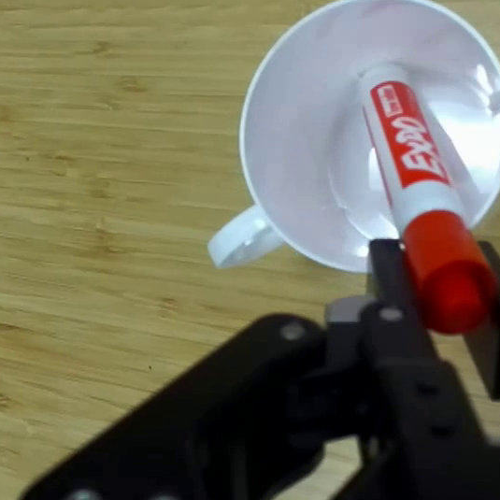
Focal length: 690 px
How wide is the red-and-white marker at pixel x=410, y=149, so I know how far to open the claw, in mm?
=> 17mm
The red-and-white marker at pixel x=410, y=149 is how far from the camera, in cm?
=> 18.6cm
